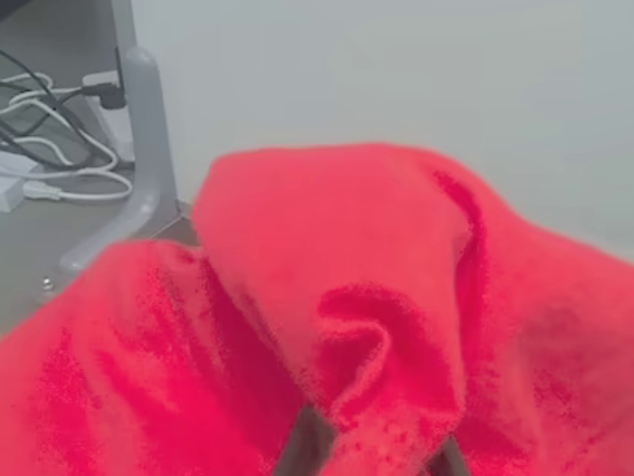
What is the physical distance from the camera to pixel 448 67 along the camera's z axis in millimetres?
613

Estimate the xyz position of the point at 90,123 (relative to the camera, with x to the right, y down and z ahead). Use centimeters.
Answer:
(-33.3, -16.5, 120.6)

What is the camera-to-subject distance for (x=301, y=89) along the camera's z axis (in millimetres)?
698

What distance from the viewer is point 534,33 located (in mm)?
565

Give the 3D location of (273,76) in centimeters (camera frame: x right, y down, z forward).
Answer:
(-3.6, -13.9, 70.9)

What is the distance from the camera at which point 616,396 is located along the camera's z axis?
0.113 m

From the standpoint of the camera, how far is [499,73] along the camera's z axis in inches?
23.36

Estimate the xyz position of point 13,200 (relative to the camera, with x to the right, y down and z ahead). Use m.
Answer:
(-0.390, -0.044, 1.040)

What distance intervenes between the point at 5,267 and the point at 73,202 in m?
0.158

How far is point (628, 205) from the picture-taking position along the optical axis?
580 mm

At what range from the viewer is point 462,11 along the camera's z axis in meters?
0.587

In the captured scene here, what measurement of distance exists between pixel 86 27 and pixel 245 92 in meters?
0.879

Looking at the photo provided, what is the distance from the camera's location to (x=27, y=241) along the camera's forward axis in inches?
38.23

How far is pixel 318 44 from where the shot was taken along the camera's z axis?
668 millimetres
